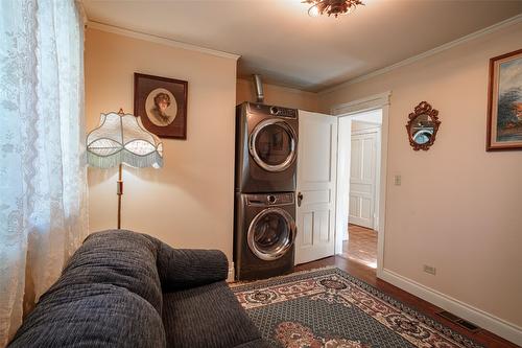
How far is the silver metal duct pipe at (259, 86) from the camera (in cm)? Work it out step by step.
Edge pixels: (256, 74), (260, 103)
Real size ≈ 37.2 cm
Apparent size = √((260 - 256)² + (103 - 74)²) = 29 px
Focal length ≈ 250 px
Distance from the camera = focal length · real size / apparent size = 250 · 37.2 / 29 = 320.7 cm
